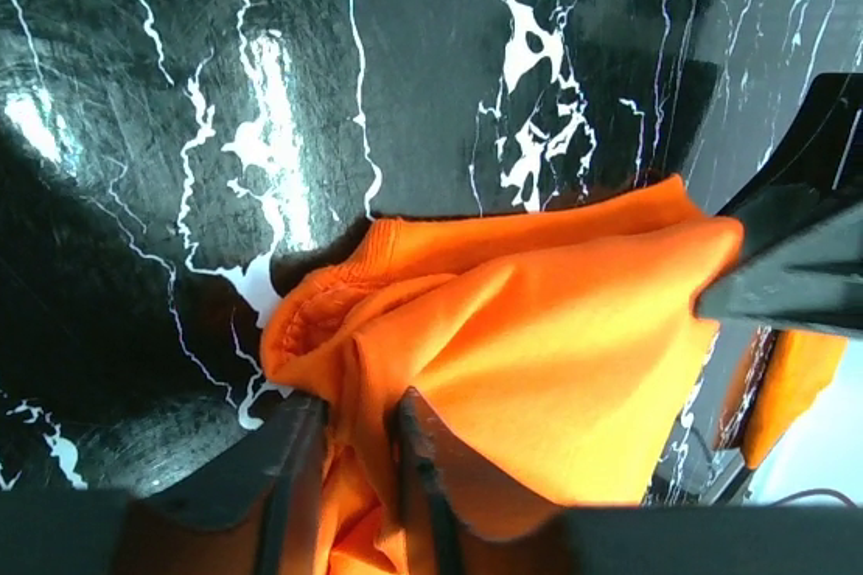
> Left of the end effector or right of it, where's the orange cloth located at (x=546, y=330)?
1. left 2. right
2
> What's the forward offset of the orange cloth located at (x=546, y=330) from the fingertips along the tool axis?
1. 0.051 metres 2. 0.029 metres 3. 0.151 metres 4. 0.087 metres
2
